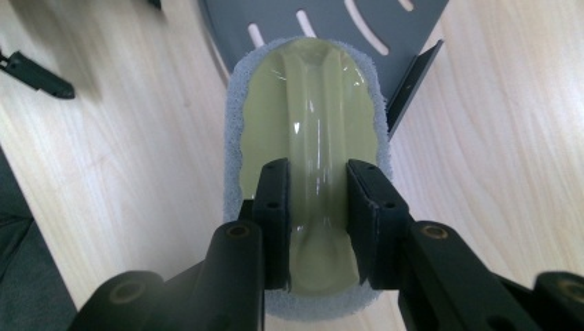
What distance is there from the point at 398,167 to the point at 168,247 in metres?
0.208

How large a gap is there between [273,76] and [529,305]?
0.100m

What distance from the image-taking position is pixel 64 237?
0.813ft

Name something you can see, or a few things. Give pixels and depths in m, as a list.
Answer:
- tray (331,17): 0.239 m

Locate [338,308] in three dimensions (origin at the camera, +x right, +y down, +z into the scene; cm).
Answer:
(1.6, 5.0, 10.5)

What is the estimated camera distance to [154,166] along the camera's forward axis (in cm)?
24.6

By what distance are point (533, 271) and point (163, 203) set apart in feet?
1.107

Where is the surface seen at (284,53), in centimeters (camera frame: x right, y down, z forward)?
(-0.3, -4.0, 10.8)

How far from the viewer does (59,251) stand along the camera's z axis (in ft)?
0.816

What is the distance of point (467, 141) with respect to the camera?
258mm

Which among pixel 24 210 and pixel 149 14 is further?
pixel 24 210

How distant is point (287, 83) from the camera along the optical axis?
106 mm

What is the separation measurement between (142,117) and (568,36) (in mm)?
364

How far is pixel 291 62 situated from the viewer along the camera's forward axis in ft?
0.343

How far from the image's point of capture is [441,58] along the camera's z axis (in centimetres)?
25.1

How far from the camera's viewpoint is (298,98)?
0.101 m

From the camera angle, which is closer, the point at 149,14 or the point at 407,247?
the point at 407,247

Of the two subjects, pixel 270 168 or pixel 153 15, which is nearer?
pixel 270 168
